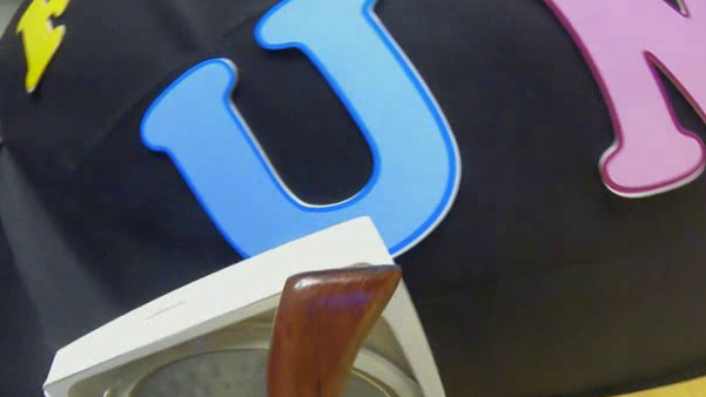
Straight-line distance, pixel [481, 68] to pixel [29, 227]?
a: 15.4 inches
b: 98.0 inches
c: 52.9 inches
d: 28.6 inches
d: 28.6 inches

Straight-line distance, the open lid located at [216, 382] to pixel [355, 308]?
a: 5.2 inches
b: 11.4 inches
a: 5.2 inches

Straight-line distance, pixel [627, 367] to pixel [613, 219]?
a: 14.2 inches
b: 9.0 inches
b: 9.0 inches

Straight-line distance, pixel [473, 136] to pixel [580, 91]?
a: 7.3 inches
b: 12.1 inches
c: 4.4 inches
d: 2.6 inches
c: 4.4 inches

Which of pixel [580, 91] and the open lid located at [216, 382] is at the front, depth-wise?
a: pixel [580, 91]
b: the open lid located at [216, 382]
b: the open lid located at [216, 382]

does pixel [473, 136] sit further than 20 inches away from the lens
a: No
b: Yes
a: No

